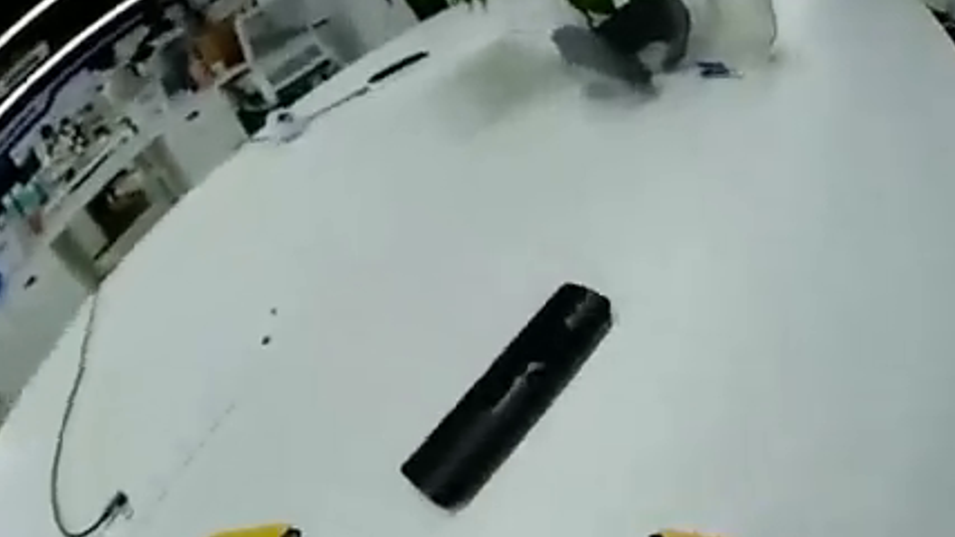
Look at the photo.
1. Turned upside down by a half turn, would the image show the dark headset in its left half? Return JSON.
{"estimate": "yes"}
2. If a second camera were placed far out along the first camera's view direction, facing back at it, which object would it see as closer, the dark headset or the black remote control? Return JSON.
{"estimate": "the dark headset"}
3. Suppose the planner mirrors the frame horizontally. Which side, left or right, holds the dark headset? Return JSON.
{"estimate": "left"}
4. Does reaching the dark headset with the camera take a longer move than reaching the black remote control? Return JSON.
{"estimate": "yes"}
